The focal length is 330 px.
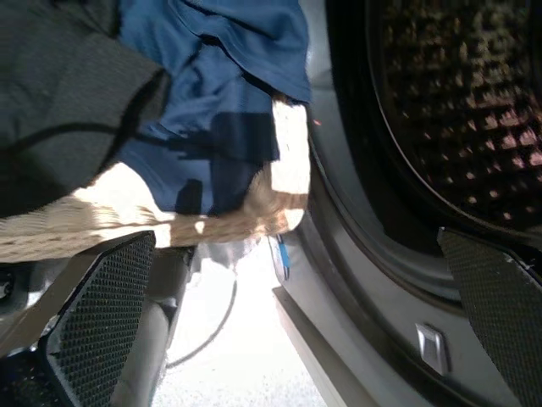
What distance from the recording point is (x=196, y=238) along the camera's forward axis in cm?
27.1

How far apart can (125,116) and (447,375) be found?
26.1 centimetres

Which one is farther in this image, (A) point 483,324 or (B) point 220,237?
(B) point 220,237

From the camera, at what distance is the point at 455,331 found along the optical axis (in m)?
0.16

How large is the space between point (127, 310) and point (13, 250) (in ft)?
0.62

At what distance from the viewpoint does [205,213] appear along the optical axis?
0.29 meters

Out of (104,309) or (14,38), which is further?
(14,38)

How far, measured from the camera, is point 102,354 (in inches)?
2.88

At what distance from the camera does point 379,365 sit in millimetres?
237

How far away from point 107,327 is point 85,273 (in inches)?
0.56

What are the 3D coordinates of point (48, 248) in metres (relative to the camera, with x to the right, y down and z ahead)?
(-0.147, 0.031, 0.219)

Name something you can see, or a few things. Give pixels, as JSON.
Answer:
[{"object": "navy garment", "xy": [212, 93]}]

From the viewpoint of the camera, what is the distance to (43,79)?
0.715ft

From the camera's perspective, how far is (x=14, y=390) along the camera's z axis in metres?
0.06

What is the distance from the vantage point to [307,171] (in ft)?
0.94

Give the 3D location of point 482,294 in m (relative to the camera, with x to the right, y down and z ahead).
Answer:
(0.057, 0.025, 0.088)

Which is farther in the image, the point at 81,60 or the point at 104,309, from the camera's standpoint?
the point at 81,60
